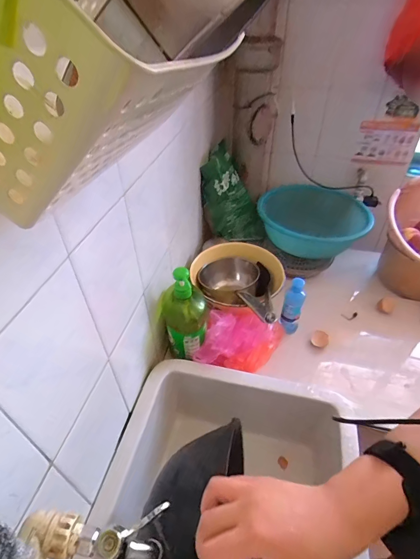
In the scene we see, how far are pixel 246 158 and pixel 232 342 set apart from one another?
2.072 ft

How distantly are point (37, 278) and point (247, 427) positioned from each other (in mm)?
605

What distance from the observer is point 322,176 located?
112.9cm

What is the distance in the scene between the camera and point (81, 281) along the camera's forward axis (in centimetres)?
39.8

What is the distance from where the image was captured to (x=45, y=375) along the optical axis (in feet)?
1.163

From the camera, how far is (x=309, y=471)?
0.692 meters

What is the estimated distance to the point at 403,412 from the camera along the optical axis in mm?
673

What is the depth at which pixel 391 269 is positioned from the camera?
93.8 centimetres

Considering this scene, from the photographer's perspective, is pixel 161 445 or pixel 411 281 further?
pixel 411 281

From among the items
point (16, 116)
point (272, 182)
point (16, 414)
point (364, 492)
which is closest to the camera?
point (16, 116)

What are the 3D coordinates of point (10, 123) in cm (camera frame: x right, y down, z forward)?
(-8.8, -6.9, 14.1)

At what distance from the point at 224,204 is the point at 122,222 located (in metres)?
0.501

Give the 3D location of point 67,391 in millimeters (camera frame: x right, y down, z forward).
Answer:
(-181, 143, 407)

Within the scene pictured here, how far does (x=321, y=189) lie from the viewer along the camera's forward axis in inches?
39.26

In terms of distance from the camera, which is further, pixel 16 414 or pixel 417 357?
pixel 417 357

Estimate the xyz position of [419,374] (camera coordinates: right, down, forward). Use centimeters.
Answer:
(47.7, 21.6, 72.7)

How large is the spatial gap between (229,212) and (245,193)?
8.6 cm

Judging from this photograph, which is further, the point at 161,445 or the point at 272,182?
the point at 272,182

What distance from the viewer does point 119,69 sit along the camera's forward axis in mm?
114

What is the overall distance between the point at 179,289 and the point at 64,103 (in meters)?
0.512

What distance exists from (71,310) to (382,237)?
0.981 m

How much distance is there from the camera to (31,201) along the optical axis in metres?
0.170

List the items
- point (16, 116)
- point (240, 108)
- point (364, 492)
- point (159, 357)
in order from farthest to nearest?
point (240, 108)
point (159, 357)
point (364, 492)
point (16, 116)
